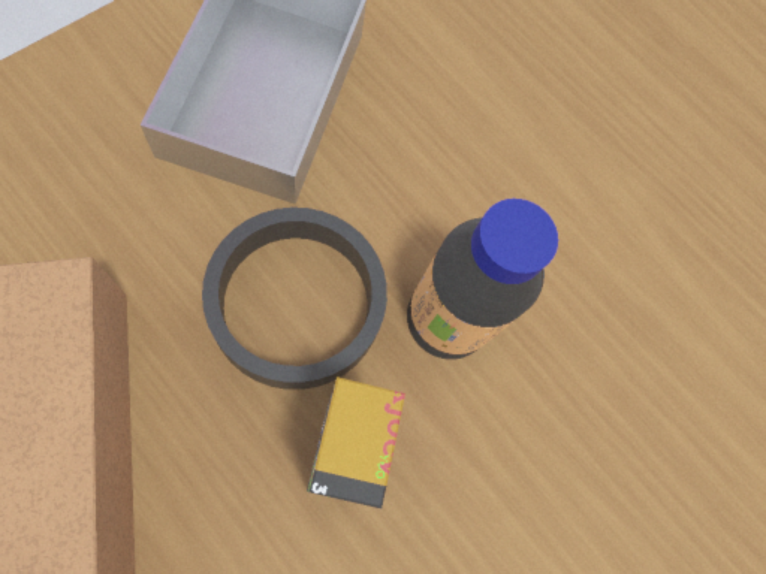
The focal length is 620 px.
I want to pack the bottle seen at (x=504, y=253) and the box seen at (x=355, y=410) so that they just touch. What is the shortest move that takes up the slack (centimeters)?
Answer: 5 cm
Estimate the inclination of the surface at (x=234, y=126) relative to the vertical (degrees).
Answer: 90 deg
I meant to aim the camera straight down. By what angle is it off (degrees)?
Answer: 19 deg
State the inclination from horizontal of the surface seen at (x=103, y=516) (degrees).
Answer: 90 deg
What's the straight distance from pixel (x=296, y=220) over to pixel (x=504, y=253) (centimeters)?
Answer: 13 cm
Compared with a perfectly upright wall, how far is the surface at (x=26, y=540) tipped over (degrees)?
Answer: 90 deg
